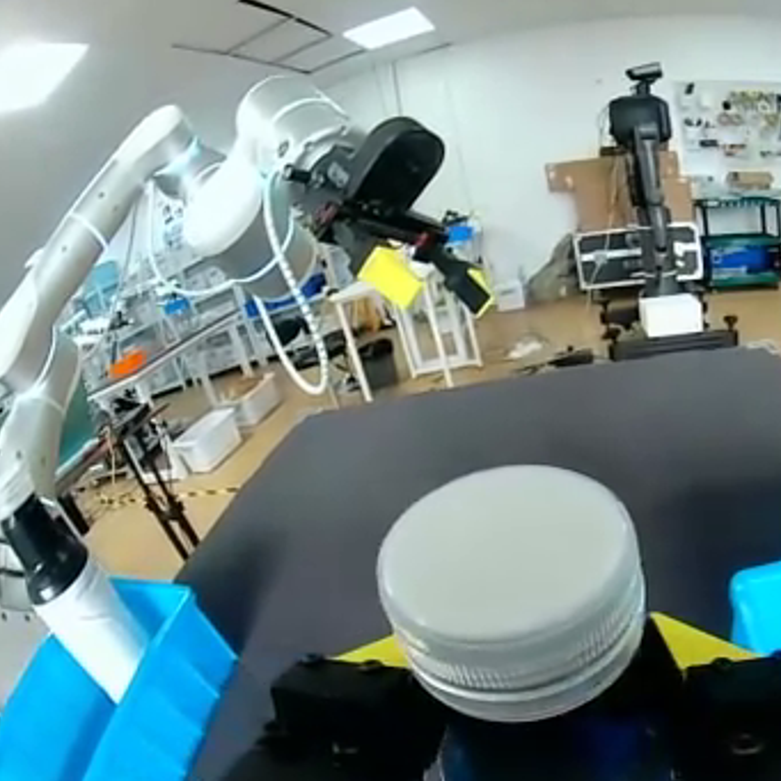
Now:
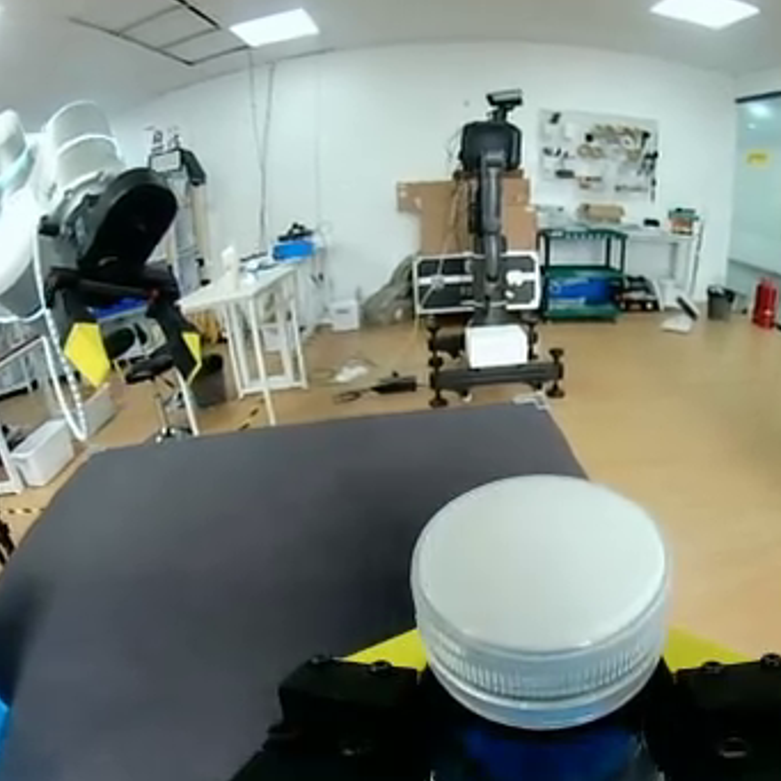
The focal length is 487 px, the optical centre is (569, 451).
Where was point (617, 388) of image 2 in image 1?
out of view
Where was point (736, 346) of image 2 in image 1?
out of view
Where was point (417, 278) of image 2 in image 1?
[580, 255]
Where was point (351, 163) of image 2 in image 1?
[494, 150]
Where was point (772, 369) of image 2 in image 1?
out of view
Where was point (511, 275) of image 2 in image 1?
[676, 246]
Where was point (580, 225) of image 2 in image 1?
[733, 194]
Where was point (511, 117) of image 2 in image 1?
[654, 90]
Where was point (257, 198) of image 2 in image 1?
hidden
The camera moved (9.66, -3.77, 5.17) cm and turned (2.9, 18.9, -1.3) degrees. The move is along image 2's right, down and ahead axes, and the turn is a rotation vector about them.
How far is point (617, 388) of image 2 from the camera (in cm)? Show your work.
Match in image 1: out of view, so can't triangulate
Depth ≈ 265.7 cm
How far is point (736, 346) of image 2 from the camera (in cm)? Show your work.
Match in image 1: out of view, so can't triangulate
Depth ≈ 343.0 cm
